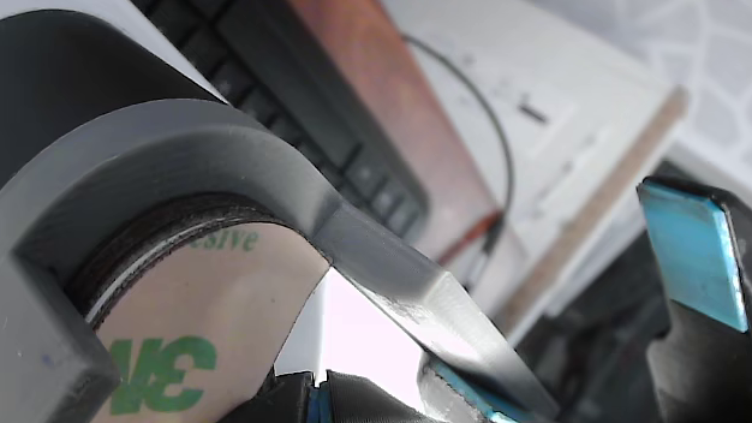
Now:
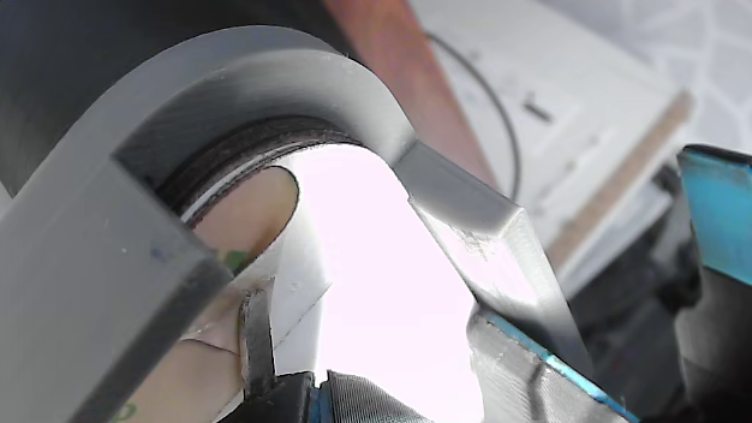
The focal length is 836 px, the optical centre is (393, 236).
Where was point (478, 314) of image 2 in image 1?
[427, 365]
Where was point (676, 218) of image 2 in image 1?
hidden
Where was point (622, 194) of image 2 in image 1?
[621, 192]
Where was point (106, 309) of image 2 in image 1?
[8, 411]
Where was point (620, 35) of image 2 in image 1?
[614, 32]
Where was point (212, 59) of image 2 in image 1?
[105, 146]
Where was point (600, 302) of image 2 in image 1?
[604, 301]
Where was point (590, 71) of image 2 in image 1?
[584, 70]
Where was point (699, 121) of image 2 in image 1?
[696, 116]
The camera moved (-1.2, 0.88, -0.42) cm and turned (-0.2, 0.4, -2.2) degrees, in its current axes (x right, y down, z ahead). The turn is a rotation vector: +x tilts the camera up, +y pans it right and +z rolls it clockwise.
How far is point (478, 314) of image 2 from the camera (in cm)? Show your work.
Match in image 1: (427, 365)
Lens distortion: small
Corrected for the turn = (427, 365) rotated by (0.2, -0.4, 2.2) degrees = (416, 363)
Shift in x = 416 − 478 = -62 px
Pixels from centre = 416 − 393 = 23 px
Depth = (focal length × move right − pixels from centre × move ahead) / shift = (836 × (-1.2) − 23 × (-0.42)) / (-62) = (-1003.2 − (-9.66)) / (-62) = -993.54 / (-62) = 16.0 cm
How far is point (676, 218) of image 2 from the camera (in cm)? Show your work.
Match in image 1: hidden, so can't triangulate
Depth by eye ≈ 206.9 cm
